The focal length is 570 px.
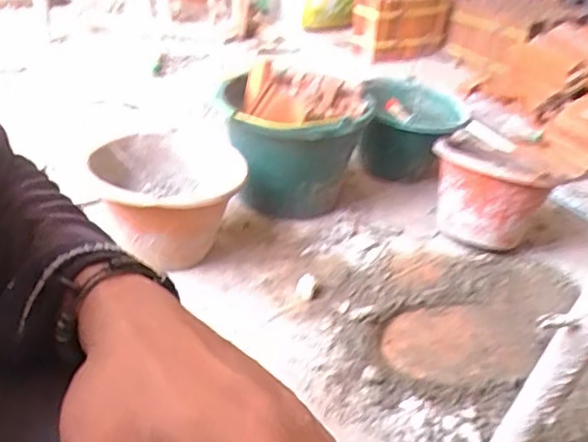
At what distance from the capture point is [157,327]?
0.230m

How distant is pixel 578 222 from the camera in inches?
48.90

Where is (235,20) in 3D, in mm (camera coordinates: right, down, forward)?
(-217, -747, 2109)

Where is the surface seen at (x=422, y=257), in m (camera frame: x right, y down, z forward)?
(0.241, 0.068, 1.062)

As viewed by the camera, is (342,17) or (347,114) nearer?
(347,114)

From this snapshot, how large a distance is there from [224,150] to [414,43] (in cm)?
113.9

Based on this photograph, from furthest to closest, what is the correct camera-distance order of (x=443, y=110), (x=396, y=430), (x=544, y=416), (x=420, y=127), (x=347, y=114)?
(x=443, y=110) > (x=420, y=127) > (x=347, y=114) > (x=396, y=430) > (x=544, y=416)

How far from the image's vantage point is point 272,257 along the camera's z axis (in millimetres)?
1047

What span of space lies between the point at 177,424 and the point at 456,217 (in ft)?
3.067

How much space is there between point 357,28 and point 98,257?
1.987 metres

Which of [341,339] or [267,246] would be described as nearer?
[341,339]

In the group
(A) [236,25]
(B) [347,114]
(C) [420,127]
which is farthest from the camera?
(A) [236,25]

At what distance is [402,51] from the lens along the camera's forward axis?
2.031 m

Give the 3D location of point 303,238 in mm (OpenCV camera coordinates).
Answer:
(19, 33, 1093)

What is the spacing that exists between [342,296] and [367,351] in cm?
14.9

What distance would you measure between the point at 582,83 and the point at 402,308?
1.112m

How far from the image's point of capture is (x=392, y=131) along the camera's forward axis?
4.025ft

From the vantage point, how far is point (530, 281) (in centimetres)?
104.5

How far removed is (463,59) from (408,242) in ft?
3.986

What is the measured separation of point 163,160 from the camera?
3.286ft

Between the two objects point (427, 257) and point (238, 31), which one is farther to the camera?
point (238, 31)

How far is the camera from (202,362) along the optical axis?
21.7cm

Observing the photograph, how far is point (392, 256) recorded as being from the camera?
1070 millimetres
